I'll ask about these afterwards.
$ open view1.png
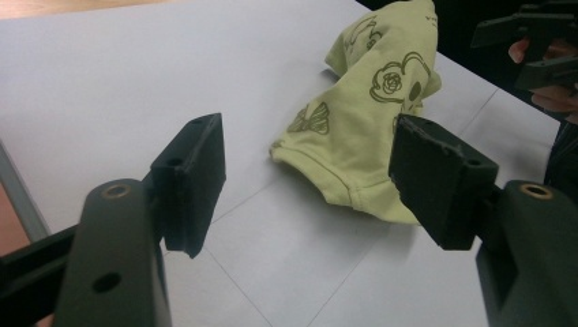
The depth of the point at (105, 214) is 66 millimeters.
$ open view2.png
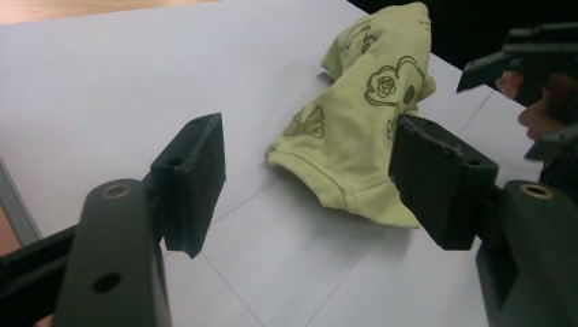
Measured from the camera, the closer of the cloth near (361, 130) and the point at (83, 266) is the point at (83, 266).
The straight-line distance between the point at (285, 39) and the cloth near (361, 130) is 268 millimeters.
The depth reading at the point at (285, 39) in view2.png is 432 millimeters.
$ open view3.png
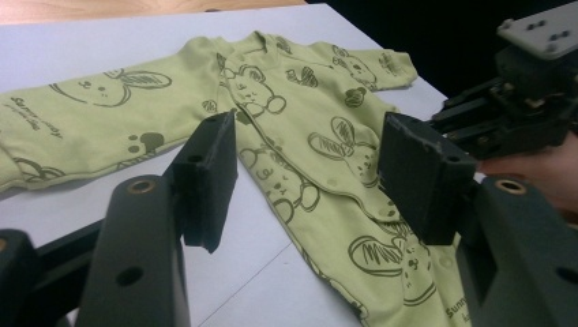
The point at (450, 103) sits 278 millimeters from the camera.
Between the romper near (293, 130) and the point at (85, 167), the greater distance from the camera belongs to the romper near (293, 130).
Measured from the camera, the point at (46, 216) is 175 millimeters away.
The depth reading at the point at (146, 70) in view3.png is 284 millimeters.
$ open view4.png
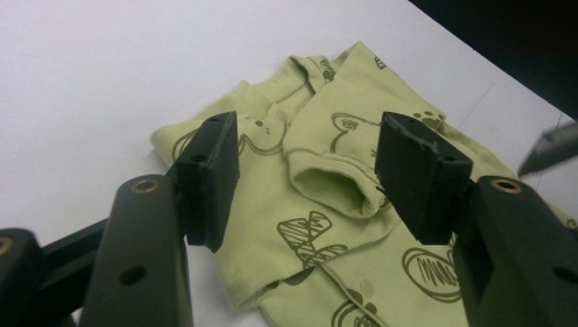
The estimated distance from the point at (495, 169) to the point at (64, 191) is 330 millimeters.
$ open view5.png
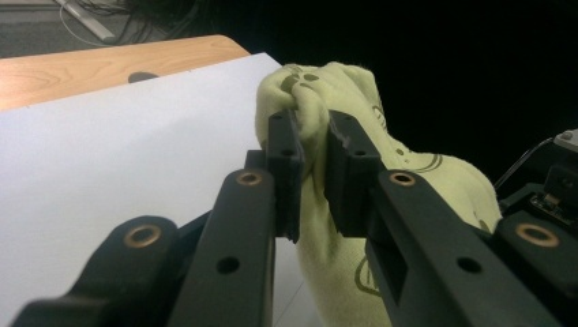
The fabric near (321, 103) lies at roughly 117 millimeters from the camera.
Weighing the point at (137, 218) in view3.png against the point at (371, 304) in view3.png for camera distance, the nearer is the point at (137, 218) in view3.png.
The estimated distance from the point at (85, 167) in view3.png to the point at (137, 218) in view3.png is 175 millimeters.
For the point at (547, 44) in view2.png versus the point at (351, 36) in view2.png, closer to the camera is the point at (547, 44) in view2.png.
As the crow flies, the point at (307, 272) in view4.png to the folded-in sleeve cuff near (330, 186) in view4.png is 51 millimeters.
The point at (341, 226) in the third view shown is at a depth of 248 millimeters.
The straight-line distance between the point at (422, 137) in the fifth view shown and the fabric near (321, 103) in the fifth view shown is 1052 millimeters.
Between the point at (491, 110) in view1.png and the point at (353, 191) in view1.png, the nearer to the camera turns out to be the point at (353, 191) in view1.png.
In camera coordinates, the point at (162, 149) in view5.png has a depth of 310 millimeters.
